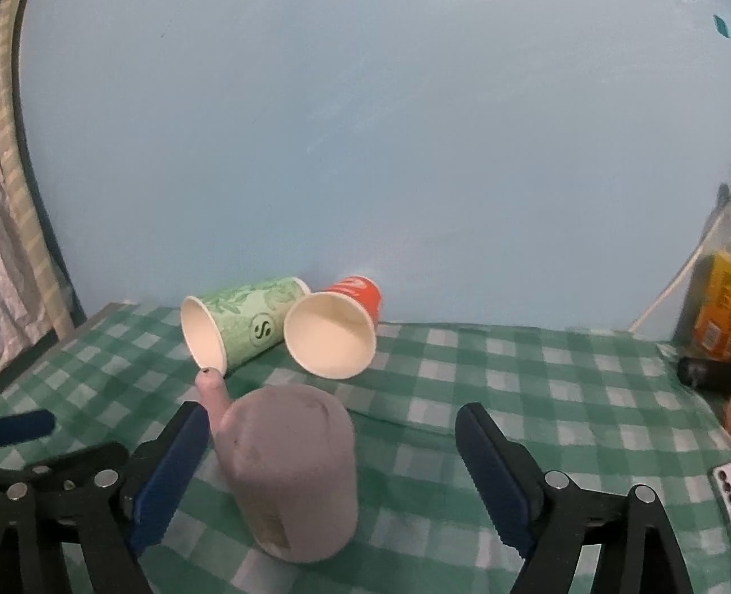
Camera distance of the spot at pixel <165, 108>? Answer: 33.9 cm
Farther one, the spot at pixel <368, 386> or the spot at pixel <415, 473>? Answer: the spot at pixel <368, 386>
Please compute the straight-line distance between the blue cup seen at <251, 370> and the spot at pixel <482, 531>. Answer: not visible
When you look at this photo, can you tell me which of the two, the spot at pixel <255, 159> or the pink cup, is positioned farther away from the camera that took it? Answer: the spot at pixel <255, 159>
